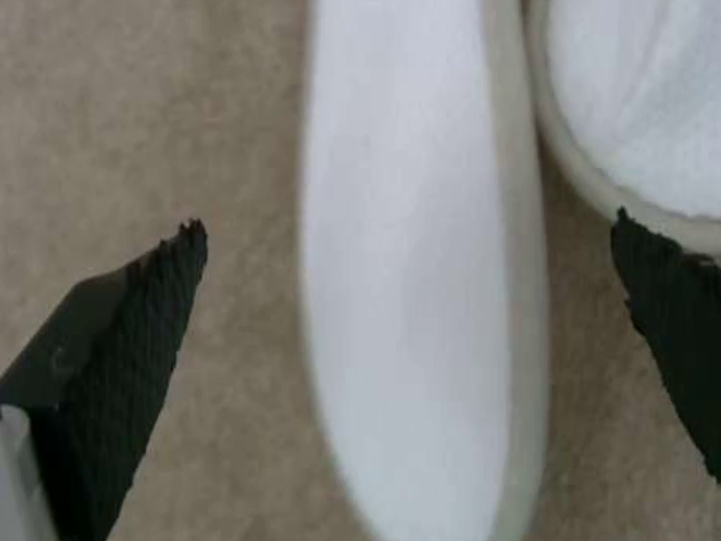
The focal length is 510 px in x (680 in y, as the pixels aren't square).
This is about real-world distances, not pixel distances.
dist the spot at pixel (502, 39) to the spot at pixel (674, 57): 0.047 m
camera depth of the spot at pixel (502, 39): 0.151 m
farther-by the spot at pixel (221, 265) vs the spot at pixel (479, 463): 0.090 m
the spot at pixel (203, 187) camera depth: 0.247 m
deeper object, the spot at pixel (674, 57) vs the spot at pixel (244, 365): the spot at pixel (244, 365)
